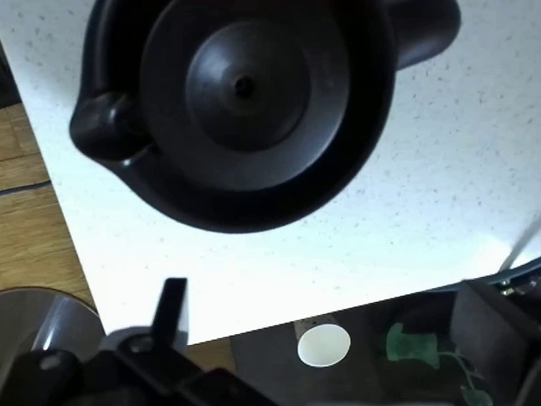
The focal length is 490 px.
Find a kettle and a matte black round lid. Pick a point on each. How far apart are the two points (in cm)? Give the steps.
Kettle: pixel (234, 100), depth ≈ 21.1 cm
Matte black round lid: pixel (246, 69), depth ≈ 20.6 cm
Gap in the image plane ≈ 1.2 cm
Depth gap = 21.1 - 20.6 = 0.5 cm
Distance = √(gap in the image plane² + depth gap²) = √(1.2² + 0.5²) = 1.3 cm
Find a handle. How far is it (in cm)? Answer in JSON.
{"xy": [417, 31], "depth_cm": 22.1}
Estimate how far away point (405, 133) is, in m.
0.41
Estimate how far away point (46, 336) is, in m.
1.44
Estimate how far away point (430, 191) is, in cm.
43.2
